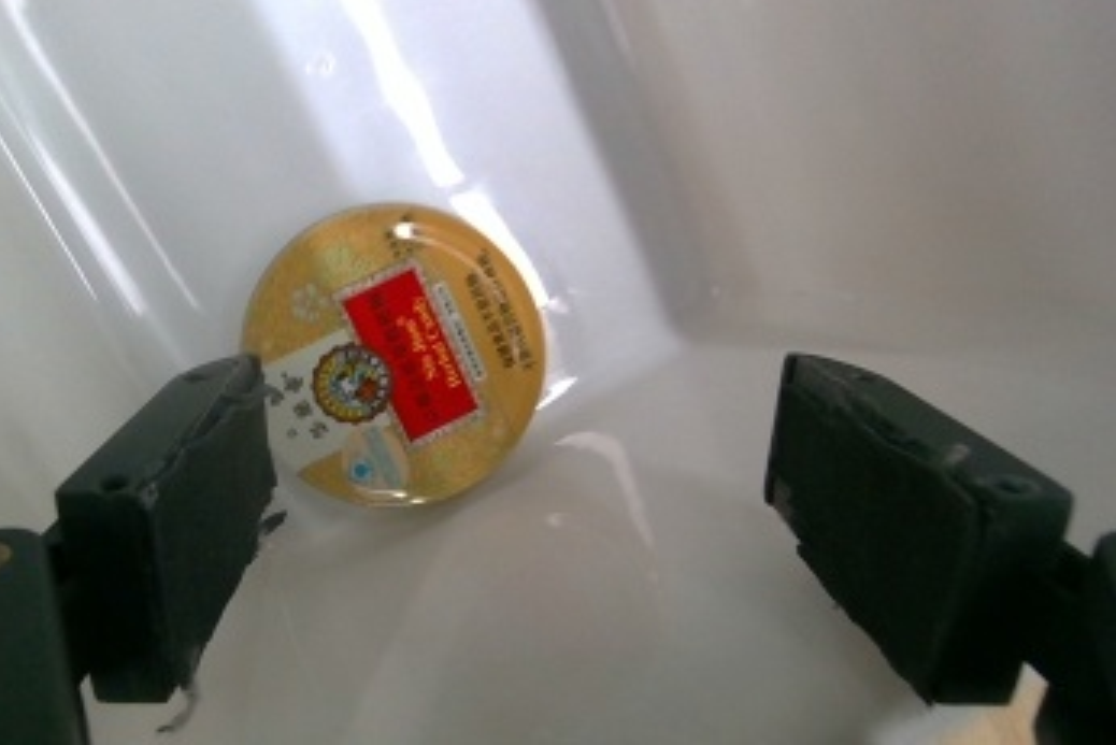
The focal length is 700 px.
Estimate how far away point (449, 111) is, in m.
0.180
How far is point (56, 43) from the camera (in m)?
0.160
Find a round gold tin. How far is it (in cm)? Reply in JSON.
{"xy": [398, 356], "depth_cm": 17.3}
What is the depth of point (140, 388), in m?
0.173
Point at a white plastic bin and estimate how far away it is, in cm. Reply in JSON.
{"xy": [24, 166], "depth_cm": 16.2}
